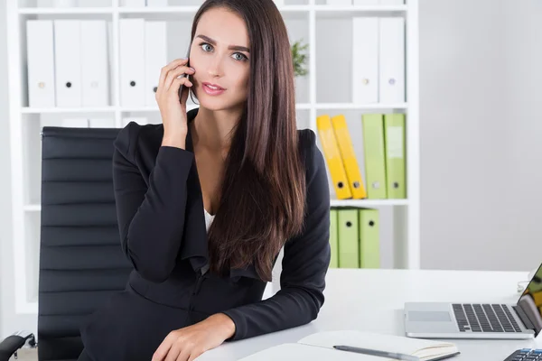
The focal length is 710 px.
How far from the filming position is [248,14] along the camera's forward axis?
145 centimetres

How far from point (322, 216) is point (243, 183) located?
176mm

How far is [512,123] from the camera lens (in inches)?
158

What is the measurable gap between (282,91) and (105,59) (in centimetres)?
177

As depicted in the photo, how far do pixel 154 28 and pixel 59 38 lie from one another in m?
0.41

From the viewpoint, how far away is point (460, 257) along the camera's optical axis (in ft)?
13.4

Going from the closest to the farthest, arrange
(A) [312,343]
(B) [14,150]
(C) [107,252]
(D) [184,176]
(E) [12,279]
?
(A) [312,343] → (D) [184,176] → (C) [107,252] → (B) [14,150] → (E) [12,279]

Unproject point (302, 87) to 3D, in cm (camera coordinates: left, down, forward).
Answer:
(-16, -48, 364)

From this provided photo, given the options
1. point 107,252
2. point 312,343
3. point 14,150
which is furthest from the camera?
point 14,150

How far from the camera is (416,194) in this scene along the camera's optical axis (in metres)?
3.14

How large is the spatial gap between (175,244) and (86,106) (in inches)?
75.1

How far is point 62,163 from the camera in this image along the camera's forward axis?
1719 mm

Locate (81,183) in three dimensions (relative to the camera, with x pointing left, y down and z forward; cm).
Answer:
(46, 1, 173)

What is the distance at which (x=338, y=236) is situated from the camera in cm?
314

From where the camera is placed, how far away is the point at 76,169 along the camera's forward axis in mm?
1727

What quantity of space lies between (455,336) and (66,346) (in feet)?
3.20

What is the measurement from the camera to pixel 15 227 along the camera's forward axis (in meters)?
3.08

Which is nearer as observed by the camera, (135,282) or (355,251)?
(135,282)

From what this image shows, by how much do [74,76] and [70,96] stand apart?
3.5 inches

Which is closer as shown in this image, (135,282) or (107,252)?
(135,282)

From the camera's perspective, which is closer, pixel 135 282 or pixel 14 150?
pixel 135 282

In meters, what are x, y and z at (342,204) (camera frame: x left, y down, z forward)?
(-0.32, 0.11, 3.13)

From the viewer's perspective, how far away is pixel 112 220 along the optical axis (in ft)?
5.73
